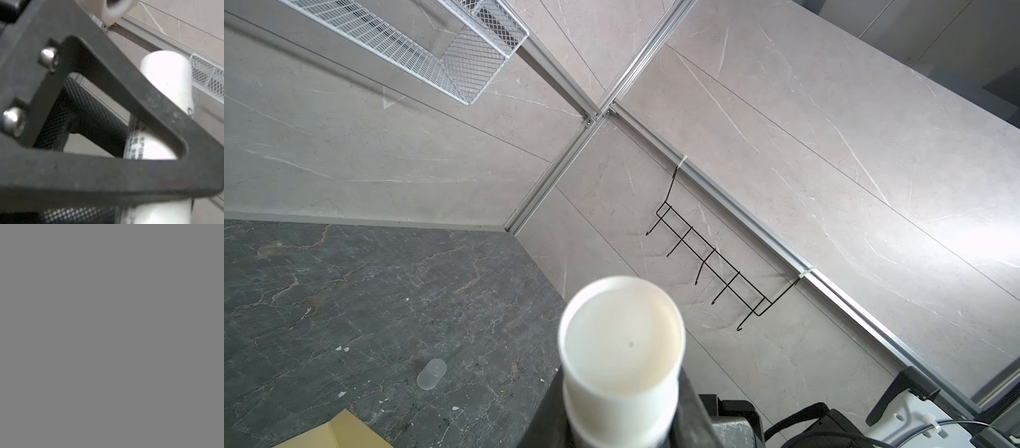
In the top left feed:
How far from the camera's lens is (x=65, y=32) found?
0.10 meters

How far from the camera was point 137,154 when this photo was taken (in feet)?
0.33

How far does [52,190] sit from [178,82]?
0.06 meters

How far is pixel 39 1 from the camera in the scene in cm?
9.5

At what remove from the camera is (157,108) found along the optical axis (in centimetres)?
9.7

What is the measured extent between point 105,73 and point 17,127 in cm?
3.1

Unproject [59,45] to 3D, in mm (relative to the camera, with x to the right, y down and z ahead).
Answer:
(-15, -19, 93)

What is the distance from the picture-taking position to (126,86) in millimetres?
96

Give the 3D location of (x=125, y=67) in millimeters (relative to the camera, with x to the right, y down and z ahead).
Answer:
(5, -14, 99)

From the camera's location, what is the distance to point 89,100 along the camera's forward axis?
0.13 metres

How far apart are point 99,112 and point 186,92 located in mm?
38

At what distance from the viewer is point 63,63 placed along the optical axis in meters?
0.10

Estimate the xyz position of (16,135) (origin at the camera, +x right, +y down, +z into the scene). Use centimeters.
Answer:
(-2.4, 0.6, 8.2)

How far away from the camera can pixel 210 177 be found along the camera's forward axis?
0.09 metres

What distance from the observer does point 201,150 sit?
9.5 centimetres
